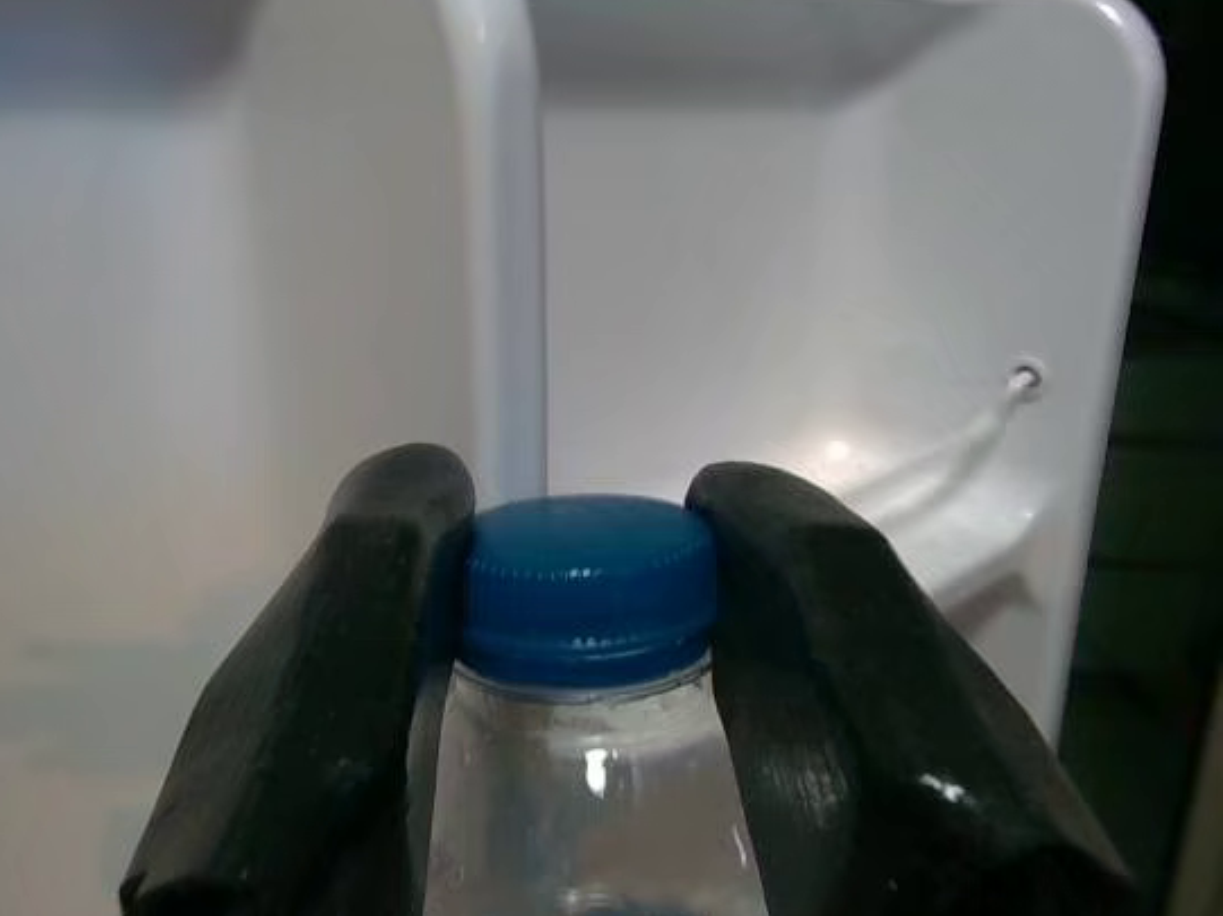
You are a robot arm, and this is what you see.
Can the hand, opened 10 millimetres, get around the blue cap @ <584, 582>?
No
